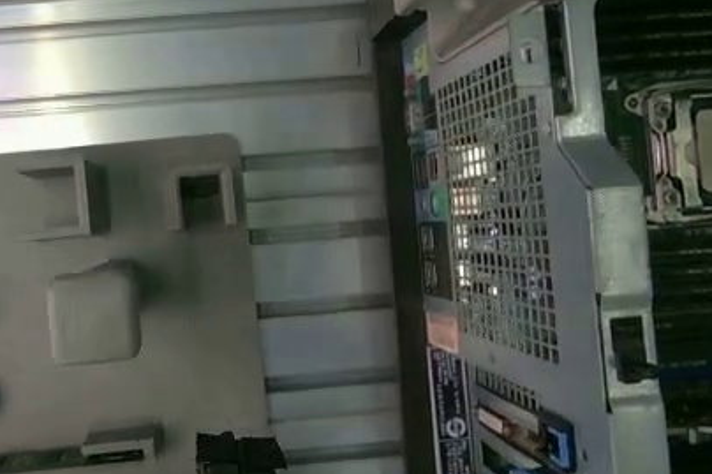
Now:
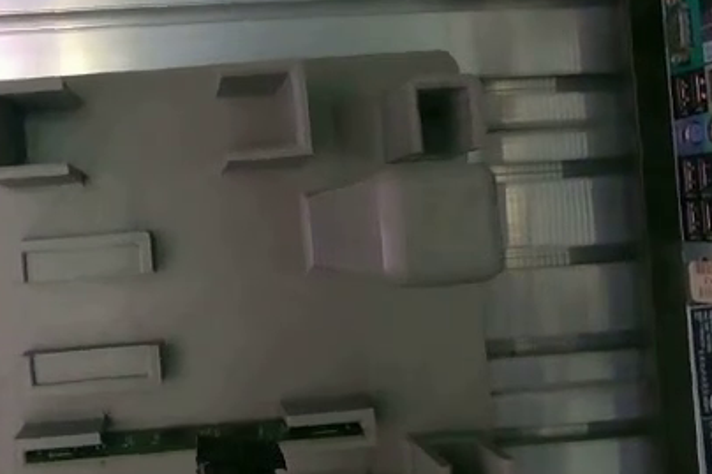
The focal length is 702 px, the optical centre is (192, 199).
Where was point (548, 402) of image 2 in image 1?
[322, 428]
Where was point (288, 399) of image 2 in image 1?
[92, 430]
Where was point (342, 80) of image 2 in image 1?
[139, 161]
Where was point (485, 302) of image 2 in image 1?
[266, 345]
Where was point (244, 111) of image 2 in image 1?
[55, 190]
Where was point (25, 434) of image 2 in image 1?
out of view
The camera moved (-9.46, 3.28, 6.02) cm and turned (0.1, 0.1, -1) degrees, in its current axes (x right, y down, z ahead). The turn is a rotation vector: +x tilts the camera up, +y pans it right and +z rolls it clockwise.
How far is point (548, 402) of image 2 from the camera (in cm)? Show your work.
Same point in image 1: (322, 428)
Lens distortion: small
Without the rotation = (322, 428) rotated by (-0.1, -0.1, 1) degrees = (317, 432)
Parallax in x = 317 - 548 = -231 px
Pixels from centre = 317 - 192 = 125 px
Depth = (focal length · move right - pixels from centre · move ahead) / parallax = (702 · (-9.46) - 125 · 6.02) / (-231) = (-6640.92 - 752.5) / (-231) = -7393.42 / (-231) = 32.0 cm
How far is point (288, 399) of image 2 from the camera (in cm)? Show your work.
Same point in image 1: (92, 430)
Lens distortion: small
Without the rotation = (92, 430) rotated by (-0.1, -0.1, 1) degrees = (87, 430)
Parallax in x = 87 - 288 = -201 px
Pixels from centre = 87 - 192 = -105 px
Depth = (focal length · move right - pixels from centre · move ahead) / parallax = (702 · (-9.46) - (-105) · 6.02) / (-201) = (-6640.92 - (-632.1)) / (-201) = -6008.82 / (-201) = 29.9 cm
